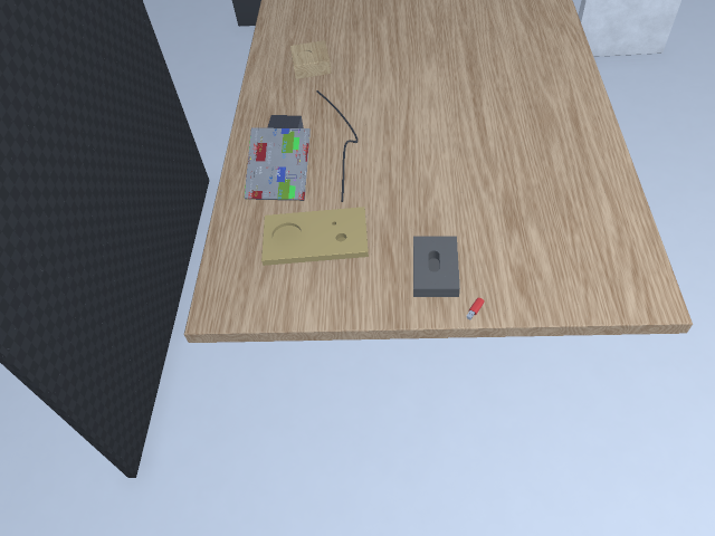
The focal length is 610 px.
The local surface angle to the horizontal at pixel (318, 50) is 0°.
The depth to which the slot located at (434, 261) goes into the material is 0.02 m.
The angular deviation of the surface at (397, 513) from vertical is 90°.
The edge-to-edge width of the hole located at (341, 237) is 0.02 m.
